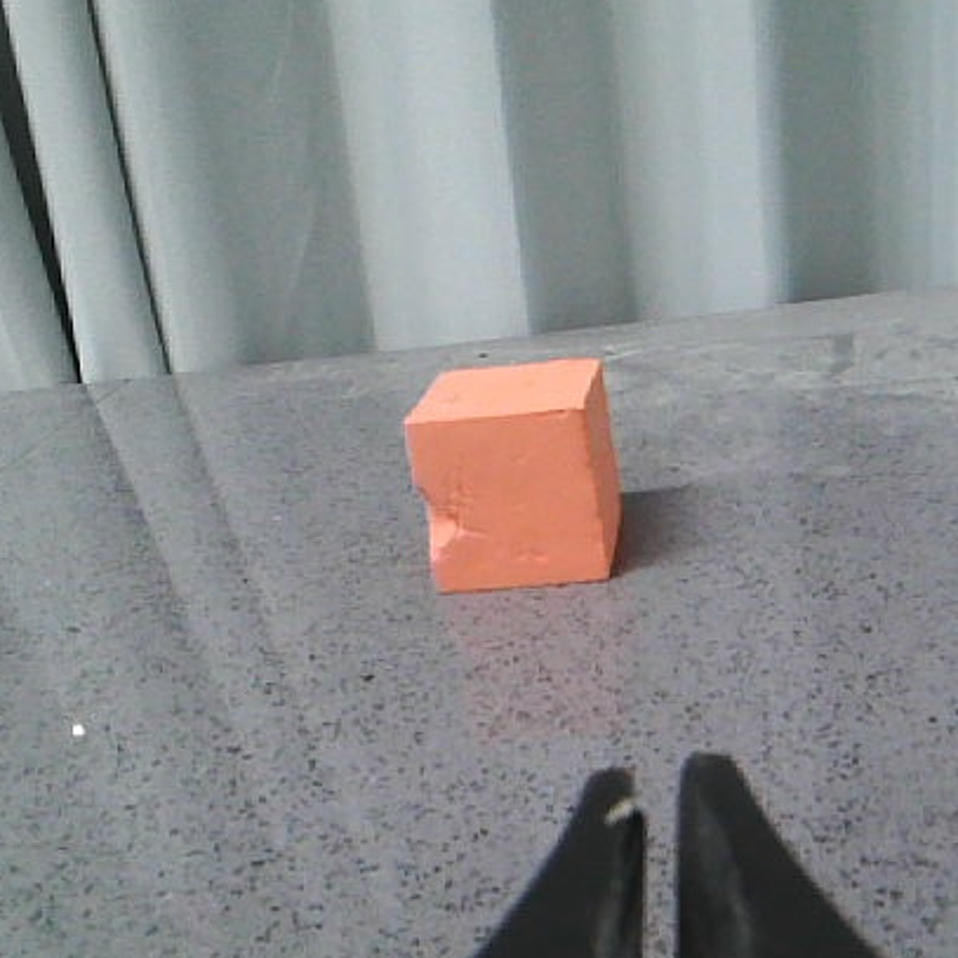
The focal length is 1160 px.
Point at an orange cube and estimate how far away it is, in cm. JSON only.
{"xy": [511, 443], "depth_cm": 37.0}
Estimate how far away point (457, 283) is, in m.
0.721
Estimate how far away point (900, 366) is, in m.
0.578
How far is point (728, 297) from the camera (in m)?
0.729
